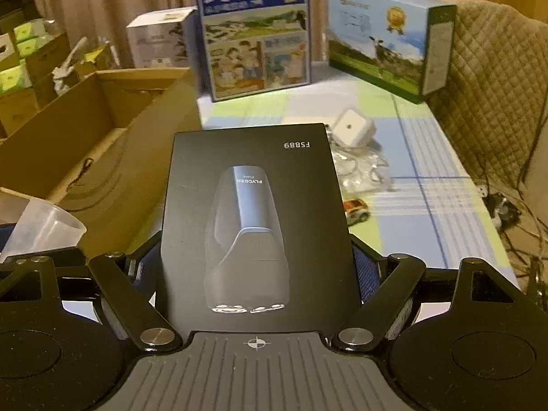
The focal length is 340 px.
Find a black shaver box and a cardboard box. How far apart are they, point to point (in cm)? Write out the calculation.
Black shaver box: pixel (257, 250), depth ≈ 11.4 cm
Cardboard box: pixel (120, 117), depth ≈ 63.0 cm
Difference in the image plane ≈ 29.5 cm
Depth difference = 63.0 − 11.4 = 51.6 cm
Straight-line distance = √(difference in the image plane² + depth difference²) = √(29.5² + 51.6²) = 59.4 cm
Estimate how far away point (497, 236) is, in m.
0.345
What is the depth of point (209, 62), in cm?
64.6
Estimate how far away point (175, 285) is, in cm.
10.8
